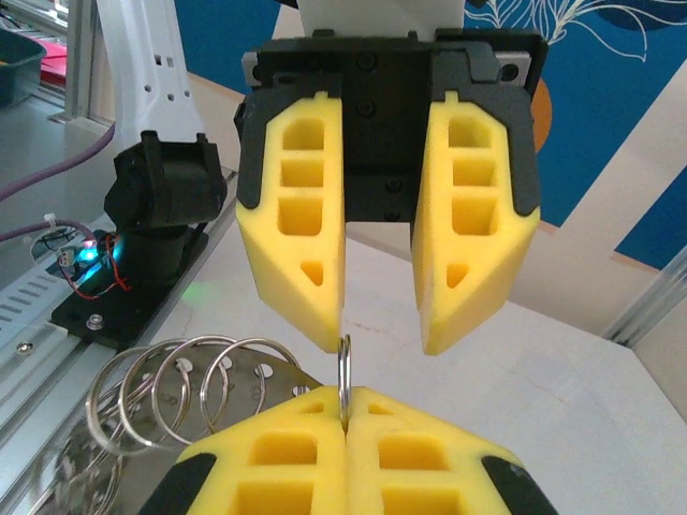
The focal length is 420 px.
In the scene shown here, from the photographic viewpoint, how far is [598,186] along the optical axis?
2.163 feet

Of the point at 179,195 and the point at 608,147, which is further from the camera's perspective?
the point at 608,147

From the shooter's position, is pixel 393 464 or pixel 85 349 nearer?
pixel 393 464

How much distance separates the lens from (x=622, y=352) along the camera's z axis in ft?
2.315

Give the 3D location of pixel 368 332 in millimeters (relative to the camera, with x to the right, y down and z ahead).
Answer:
(32, 88, 496)

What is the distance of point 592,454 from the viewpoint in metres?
0.469

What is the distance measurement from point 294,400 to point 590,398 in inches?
23.93

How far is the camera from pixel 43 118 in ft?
1.968

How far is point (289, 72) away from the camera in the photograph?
0.414ft

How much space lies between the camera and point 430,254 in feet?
0.318

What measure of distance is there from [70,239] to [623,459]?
2.142 feet

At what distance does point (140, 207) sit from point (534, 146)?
1.021ft

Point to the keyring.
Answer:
(344, 370)

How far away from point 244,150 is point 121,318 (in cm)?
31.7

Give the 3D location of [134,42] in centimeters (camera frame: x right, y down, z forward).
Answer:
(-16.2, -16.9, 32.8)

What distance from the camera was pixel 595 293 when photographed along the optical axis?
0.760 metres

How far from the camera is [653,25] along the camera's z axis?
0.545 meters

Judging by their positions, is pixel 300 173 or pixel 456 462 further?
pixel 300 173
